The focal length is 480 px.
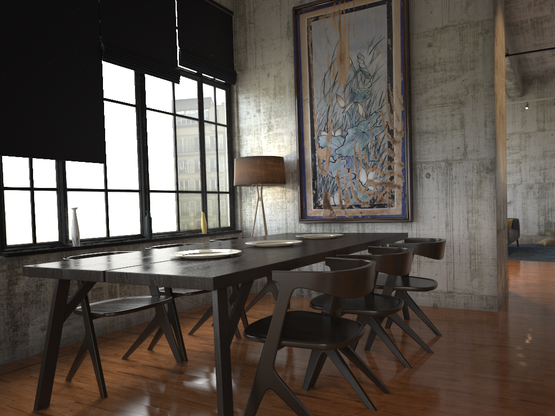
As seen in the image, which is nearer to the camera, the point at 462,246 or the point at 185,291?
the point at 185,291

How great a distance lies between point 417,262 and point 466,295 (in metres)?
0.71

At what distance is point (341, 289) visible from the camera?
8.60 feet

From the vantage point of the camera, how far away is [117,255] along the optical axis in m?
3.77

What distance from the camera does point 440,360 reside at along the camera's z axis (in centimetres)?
408

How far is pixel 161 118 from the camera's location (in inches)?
246

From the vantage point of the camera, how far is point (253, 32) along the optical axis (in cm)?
737

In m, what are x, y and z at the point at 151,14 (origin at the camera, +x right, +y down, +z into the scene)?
(-1.57, -2.60, 6.00)

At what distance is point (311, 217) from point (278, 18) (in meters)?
3.01

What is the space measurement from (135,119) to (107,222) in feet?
4.38

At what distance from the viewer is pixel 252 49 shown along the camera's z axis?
7.40m

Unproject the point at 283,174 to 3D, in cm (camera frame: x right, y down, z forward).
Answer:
(8, -69, 680)

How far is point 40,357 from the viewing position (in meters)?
4.51

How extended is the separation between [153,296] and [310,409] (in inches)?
70.7

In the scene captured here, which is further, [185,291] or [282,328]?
[185,291]

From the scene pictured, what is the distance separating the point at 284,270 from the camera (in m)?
3.06

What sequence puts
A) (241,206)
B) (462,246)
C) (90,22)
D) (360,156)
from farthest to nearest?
(241,206) → (360,156) → (462,246) → (90,22)

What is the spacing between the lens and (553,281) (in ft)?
25.7

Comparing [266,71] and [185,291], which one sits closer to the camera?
[185,291]

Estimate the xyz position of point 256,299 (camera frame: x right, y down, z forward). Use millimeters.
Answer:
(-267, 951, 5981)

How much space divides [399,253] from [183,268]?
60.7 inches

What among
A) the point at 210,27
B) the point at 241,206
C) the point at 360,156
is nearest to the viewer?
the point at 360,156

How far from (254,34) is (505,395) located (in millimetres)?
6075
